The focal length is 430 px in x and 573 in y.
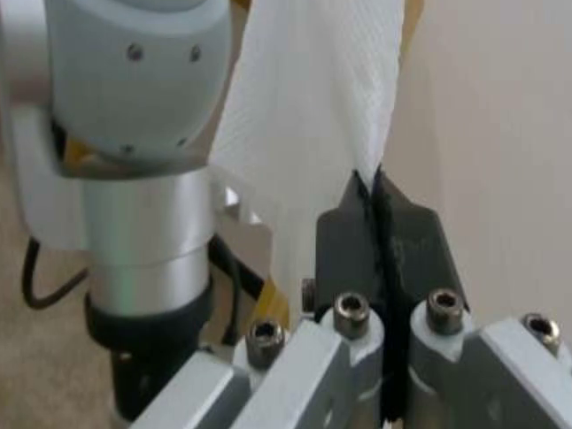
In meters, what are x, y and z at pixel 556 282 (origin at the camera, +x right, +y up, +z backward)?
(0.714, -0.136, -1.068)

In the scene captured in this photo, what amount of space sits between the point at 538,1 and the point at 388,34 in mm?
1126

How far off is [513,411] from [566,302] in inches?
48.37

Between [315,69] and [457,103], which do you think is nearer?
[315,69]

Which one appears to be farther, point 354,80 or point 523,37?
point 523,37

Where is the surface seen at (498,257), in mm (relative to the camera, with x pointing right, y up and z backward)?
(573, -89, -1110)

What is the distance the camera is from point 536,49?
1.031 metres

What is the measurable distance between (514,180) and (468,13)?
0.350m

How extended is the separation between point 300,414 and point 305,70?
0.104 m

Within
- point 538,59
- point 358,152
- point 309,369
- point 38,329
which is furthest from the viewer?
point 538,59

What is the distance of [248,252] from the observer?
4.042 feet

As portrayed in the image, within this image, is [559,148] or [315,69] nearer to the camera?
[315,69]

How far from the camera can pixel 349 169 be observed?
5.52 inches

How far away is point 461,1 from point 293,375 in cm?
118.5

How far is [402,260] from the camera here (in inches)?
3.91

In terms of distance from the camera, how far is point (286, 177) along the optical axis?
6.42 inches

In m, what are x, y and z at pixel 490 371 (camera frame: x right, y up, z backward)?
(0.035, -0.020, -0.071)

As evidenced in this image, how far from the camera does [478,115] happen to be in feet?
3.592

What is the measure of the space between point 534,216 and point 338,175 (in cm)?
112.7

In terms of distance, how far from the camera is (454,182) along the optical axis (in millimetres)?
1130

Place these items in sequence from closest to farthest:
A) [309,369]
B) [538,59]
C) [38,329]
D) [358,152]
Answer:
1. [309,369]
2. [358,152]
3. [38,329]
4. [538,59]

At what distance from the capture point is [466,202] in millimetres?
1125

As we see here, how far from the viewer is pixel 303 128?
0.505 feet
